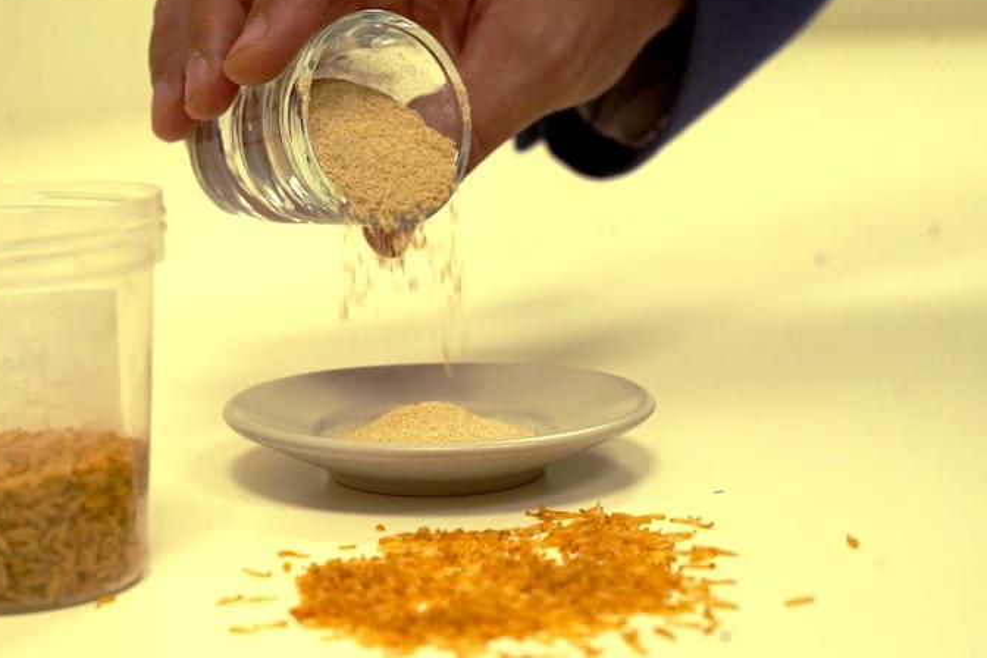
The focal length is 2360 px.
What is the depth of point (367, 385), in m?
0.735
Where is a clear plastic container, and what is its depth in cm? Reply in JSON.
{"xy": [8, 385], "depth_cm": 59.4}
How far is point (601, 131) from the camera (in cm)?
89.9
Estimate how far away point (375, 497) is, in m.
0.665
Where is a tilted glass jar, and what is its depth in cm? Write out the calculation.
Location: (281, 119)
Opposite edges: (201, 187), (445, 52)
Apparent span = sqrt((445 - 201)**2 + (187 - 52)**2) = 279 px
Real span ~ 8.2 cm
Depth = focal length * real span / apparent span = 2360 * 8.2 / 279 = 69.4 cm
